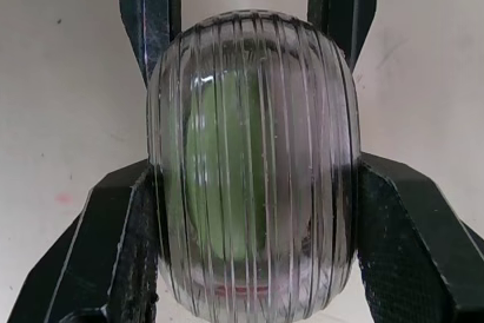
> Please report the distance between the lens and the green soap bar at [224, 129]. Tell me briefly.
Roughly 0.085 meters.
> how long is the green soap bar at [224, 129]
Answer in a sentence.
My estimate is 0.035 meters.
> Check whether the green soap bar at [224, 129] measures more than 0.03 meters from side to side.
no
